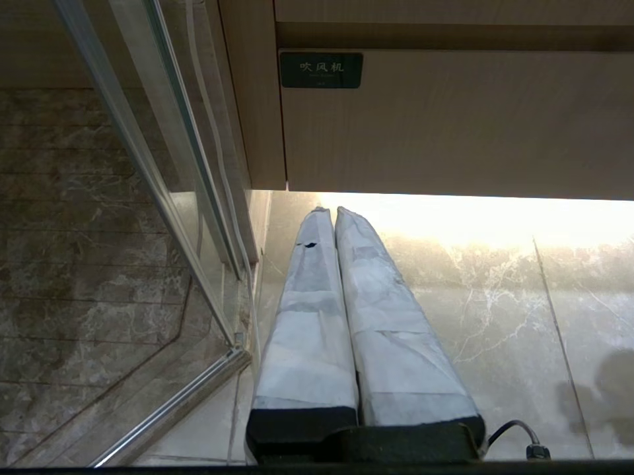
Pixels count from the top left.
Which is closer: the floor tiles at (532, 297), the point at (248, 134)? The point at (248, 134)
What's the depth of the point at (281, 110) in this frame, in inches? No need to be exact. 22 inches
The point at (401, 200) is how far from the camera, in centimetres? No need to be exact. 94 centimetres
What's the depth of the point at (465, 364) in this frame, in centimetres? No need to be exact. 76 centimetres
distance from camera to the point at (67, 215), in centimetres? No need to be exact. 88 centimetres
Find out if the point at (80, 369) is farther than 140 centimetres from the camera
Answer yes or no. No
